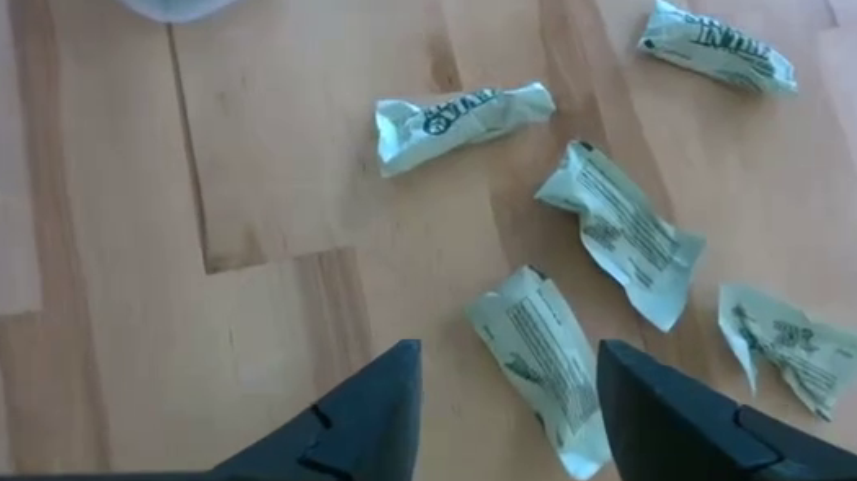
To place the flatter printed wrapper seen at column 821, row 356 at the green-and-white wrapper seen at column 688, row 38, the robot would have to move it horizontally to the left in the image.
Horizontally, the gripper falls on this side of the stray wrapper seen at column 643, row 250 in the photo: left
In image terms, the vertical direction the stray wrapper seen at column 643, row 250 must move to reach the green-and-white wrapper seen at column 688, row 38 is up.
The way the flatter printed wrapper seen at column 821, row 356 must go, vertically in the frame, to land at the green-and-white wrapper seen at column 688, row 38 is up.
